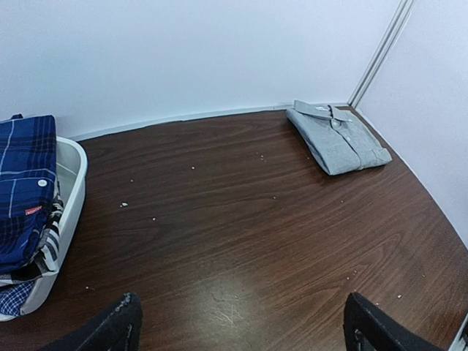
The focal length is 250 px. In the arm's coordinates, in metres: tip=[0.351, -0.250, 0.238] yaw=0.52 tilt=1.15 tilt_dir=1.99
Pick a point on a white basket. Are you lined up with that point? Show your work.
White basket: at (72, 161)
Going straight down, the gripper lands at: (202, 342)
Error right in the picture ≈ -0.236 m
Error up in the picture ≈ 0.216 m
Picture right, in the arm's axes = (cos(yaw), sin(yaw)) = (cos(0.52), sin(0.52)) = (0.868, 0.497)
Picture up, in the arm's axes = (-sin(yaw), cos(yaw)) = (-0.497, 0.868)
Move = error right × picture right + error up × picture up = -0.236 × (0.868, 0.497) + 0.216 × (-0.497, 0.868) = (-0.312, 0.070) m
Goal = tip + move = (0.351, -0.250) + (-0.312, 0.070) = (0.039, -0.180) m
Length of the move = √((-0.312)² + 0.070²) = 0.320 m
Lined up (within 0.02 m)? 0.320 ≥ 0.02, so no
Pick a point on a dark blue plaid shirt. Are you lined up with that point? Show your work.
Dark blue plaid shirt: at (28, 139)
Going straight down, the gripper lands at: (202, 342)
Error right in the picture ≈ -0.306 m
Error up in the picture ≈ 0.206 m
Picture right, in the arm's axes = (cos(yaw), sin(yaw)) = (cos(0.52), sin(0.52)) = (0.868, 0.497)
Picture up, in the arm's axes = (-sin(yaw), cos(yaw)) = (-0.497, 0.868)
Move = error right × picture right + error up × picture up = -0.306 × (0.868, 0.497) + 0.206 × (-0.497, 0.868) = (-0.368, 0.027) m
Goal = tip + move = (0.351, -0.250) + (-0.368, 0.027) = (-0.017, -0.223) m
Length of the move = √((-0.368)² + 0.027²) = 0.369 m
Lined up (within 0.02 m)? 0.369 ≥ 0.02, so no
